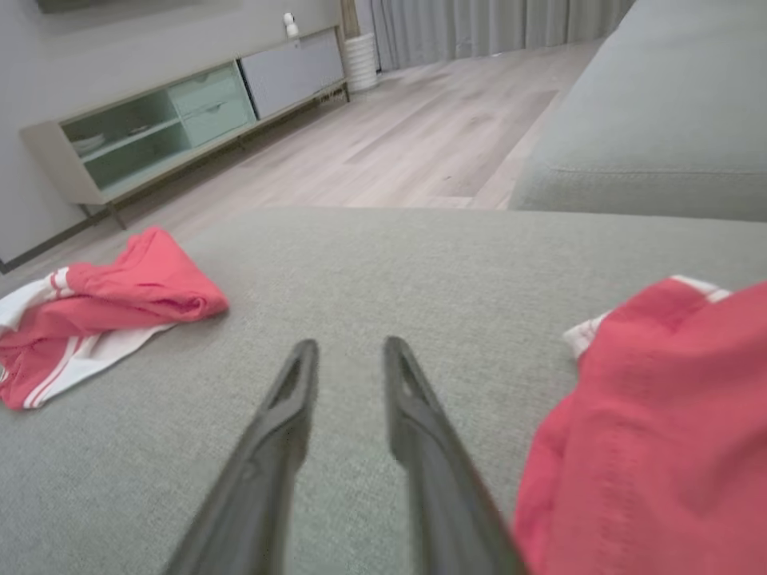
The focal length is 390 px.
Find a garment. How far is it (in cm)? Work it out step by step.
Location: (77, 318)
Edges: (1, 362), (192, 262)
Size in the image = sqrt((192 - 1)**2 + (362 - 262)**2) = 216 px
Real size ~ 19.0 cm
Depth = focal length * real size / size in the image = 390 * 19.0 / 216 = 34.3 cm
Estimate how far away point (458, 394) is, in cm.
19.7
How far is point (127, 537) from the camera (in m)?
0.193
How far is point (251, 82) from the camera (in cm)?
220.6
